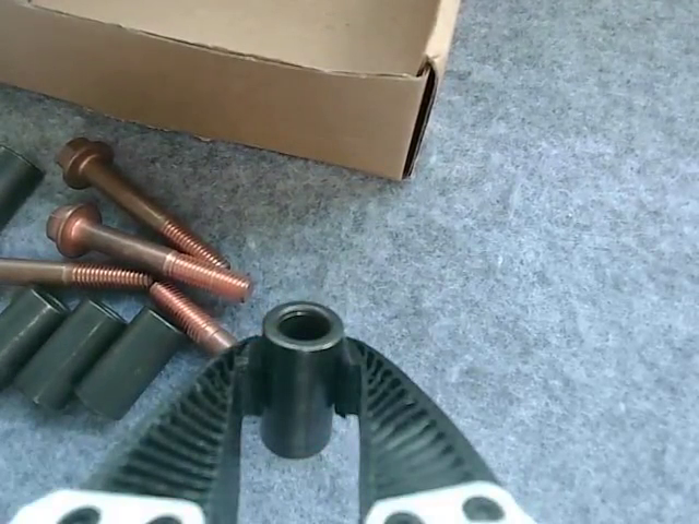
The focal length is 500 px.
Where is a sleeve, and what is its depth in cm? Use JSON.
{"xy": [296, 419], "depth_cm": 11.9}
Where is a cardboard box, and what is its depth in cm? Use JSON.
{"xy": [220, 82], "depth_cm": 14.2}
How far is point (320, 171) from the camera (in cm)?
19.0
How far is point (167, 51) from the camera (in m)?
0.138
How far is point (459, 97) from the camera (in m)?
0.201
